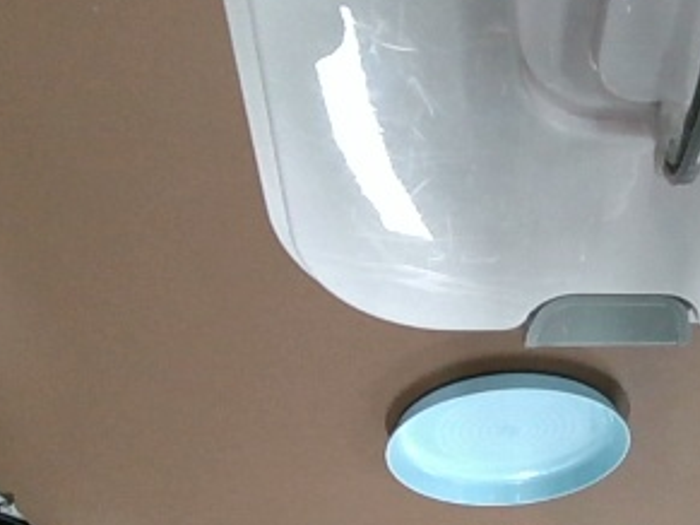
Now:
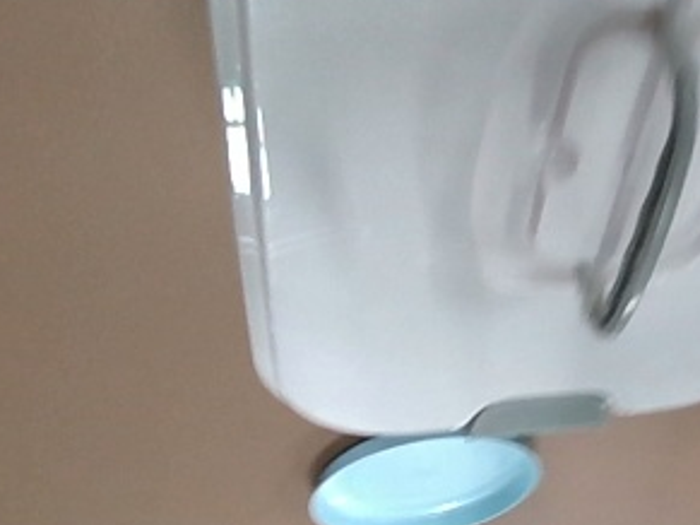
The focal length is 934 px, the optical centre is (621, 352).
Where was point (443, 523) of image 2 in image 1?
[527, 490]
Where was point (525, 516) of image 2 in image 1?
[617, 493]
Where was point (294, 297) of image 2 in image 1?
[302, 119]
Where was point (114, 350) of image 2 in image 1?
[179, 256]
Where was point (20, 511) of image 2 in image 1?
[94, 434]
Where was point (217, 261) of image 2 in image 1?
hidden
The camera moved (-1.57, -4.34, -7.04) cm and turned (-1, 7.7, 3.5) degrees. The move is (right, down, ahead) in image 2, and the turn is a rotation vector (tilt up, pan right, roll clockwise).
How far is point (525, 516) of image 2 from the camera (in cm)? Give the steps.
In image 1: (617, 493)
Lens distortion: small
With the camera's turn undone = (617, 493) rotated by (1, -7.7, -3.5) degrees = (499, 481)
Shift in y = 481 − 516 = -35 px
Pixels from centre = 481 − 352 = 129 px
Depth = (focal length × move down − pixels from centre × move ahead) / shift = (934 × (-4.34) − 129 × (-7.04)) / (-35) = (-4053.56 − (-908.16)) / (-35) = -3145.4 / (-35) = 89.9 cm
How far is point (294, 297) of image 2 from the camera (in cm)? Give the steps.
In image 1: (302, 119)
Lens distortion: small
With the camera's turn undone = (302, 119) rotated by (1, -7.7, -3.5) degrees = (137, 112)
Shift in y = 112 − 297 = -185 px
Pixels from centre = 112 − 352 = -240 px
Depth = (focal length × move down − pixels from centre × move ahead) / shift = (934 × (-4.34) − (-240) × (-7.04)) / (-185) = (-4053.56 − 1689.6) / (-185) = -5743.16 / (-185) = 31.0 cm
